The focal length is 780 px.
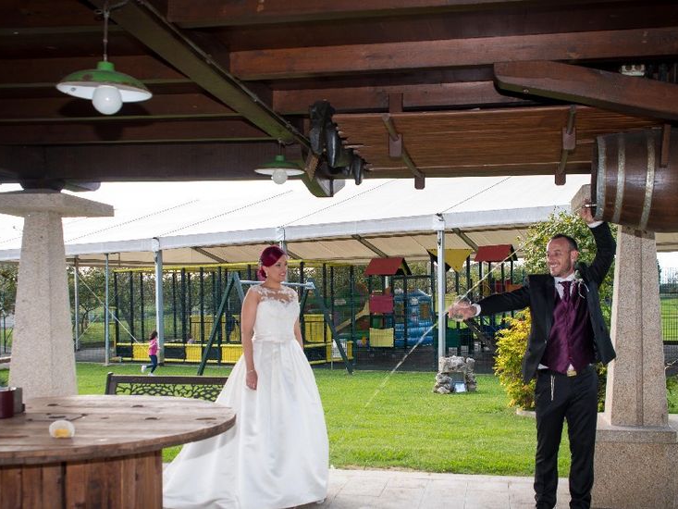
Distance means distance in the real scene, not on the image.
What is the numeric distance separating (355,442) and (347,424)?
116cm

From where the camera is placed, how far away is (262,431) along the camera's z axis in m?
5.38

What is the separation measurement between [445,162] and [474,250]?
11975mm

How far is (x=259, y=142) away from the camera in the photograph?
6286 mm

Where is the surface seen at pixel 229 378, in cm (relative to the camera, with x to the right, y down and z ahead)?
(-79, 89, 563)

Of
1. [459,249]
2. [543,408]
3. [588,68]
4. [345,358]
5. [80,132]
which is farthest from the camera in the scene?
[459,249]

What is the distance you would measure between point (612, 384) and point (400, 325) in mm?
14774

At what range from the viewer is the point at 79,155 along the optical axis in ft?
21.4

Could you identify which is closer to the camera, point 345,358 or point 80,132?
point 80,132

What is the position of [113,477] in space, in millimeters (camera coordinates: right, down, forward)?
(-1054, 1039, 3623)

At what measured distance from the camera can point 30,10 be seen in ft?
11.3

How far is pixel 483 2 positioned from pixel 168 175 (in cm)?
386

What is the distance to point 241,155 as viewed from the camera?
20.8 feet

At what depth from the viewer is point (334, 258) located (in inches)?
824

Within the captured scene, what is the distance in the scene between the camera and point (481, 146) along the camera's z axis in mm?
5078

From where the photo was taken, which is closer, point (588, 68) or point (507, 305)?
point (588, 68)

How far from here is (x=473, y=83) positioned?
4800mm

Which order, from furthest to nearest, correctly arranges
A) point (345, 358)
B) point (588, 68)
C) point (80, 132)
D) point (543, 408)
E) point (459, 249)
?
1. point (459, 249)
2. point (345, 358)
3. point (80, 132)
4. point (543, 408)
5. point (588, 68)

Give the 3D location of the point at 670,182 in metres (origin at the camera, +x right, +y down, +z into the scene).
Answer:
(1.56, -0.34, 3.68)

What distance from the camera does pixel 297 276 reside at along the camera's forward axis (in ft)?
81.9

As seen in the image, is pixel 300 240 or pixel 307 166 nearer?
pixel 307 166

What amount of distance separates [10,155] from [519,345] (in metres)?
5.91

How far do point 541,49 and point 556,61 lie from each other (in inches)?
4.3
